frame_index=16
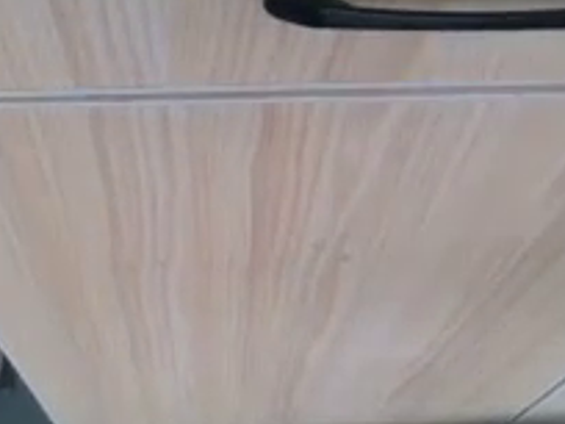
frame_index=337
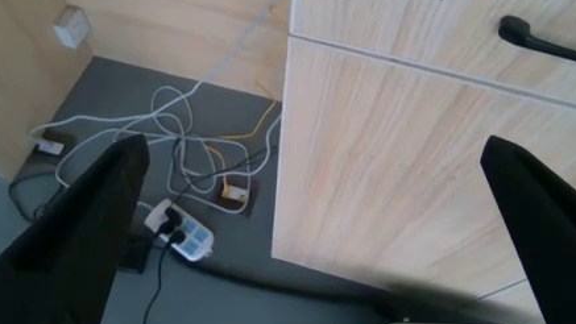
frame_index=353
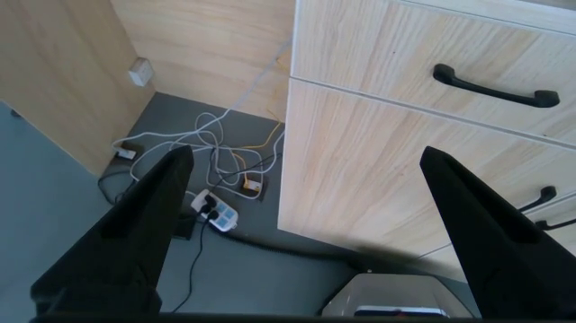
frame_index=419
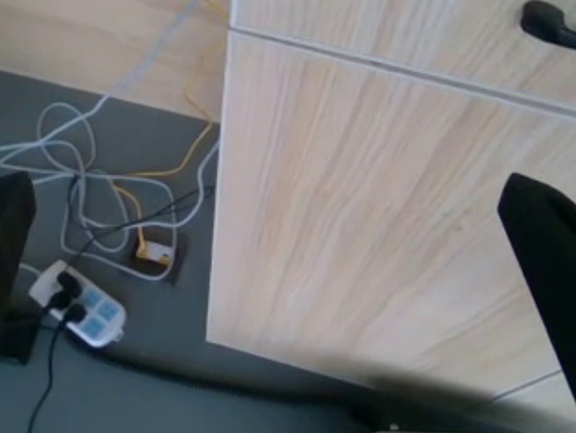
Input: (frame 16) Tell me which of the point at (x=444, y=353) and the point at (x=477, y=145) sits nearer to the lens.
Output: point at (x=477, y=145)
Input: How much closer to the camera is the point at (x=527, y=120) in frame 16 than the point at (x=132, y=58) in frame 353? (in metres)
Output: 0.647
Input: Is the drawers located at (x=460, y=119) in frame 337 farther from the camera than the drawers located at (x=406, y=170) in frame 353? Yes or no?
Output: No
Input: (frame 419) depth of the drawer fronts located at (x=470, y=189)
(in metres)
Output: 0.469
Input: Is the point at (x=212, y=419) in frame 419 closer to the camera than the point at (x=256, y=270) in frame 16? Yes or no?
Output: No
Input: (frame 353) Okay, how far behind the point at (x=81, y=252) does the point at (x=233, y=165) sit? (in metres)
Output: 0.989
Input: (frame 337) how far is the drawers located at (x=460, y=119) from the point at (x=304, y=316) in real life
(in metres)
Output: 0.652
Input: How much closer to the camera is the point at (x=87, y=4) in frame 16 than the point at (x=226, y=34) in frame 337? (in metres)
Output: 0.717
